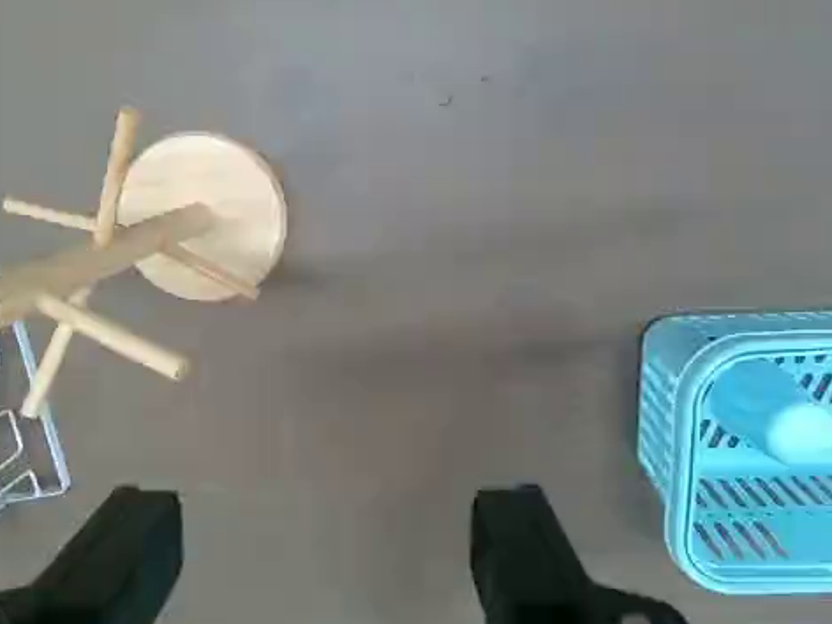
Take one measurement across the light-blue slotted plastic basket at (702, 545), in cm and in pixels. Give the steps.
Real span ≈ 23.2 cm
Edge pixels: (785, 312), (785, 594)
Span in the image = 594 - 312 = 282 px
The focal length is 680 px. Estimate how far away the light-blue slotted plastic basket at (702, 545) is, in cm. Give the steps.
Distance = focal length × real span / span in the image = 680 × 23.2 / 282 = 55.9 cm
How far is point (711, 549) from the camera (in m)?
0.540
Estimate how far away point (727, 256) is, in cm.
60.5
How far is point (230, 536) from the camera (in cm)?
67.9
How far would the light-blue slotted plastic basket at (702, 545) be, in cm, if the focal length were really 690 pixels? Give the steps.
Distance = focal length × real span / span in the image = 690 × 23.2 / 282 = 56.8 cm
